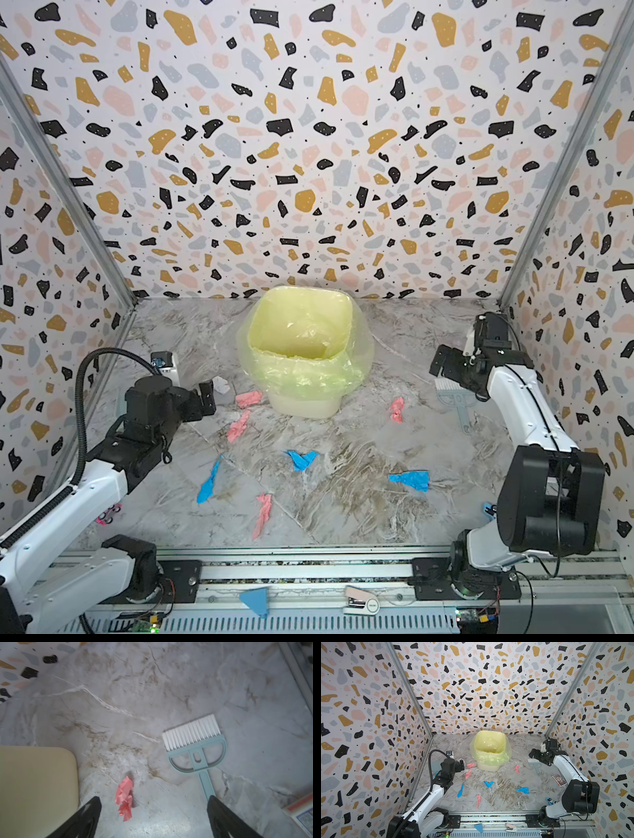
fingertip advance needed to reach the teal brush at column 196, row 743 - 4.9 inches
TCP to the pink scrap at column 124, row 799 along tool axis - 3.7 inches
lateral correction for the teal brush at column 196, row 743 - Right
